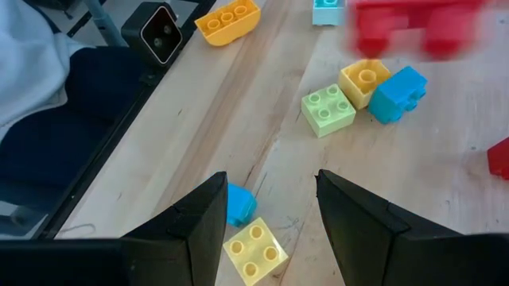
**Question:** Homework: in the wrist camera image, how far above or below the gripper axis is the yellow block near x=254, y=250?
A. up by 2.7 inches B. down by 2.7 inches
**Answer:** B.

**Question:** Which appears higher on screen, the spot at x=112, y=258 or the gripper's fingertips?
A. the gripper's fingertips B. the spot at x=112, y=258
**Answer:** A.

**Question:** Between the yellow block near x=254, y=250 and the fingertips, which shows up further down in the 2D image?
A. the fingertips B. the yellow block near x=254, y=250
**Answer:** B.

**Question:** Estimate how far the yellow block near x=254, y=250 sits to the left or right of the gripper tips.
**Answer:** Left by 0.4 inches.

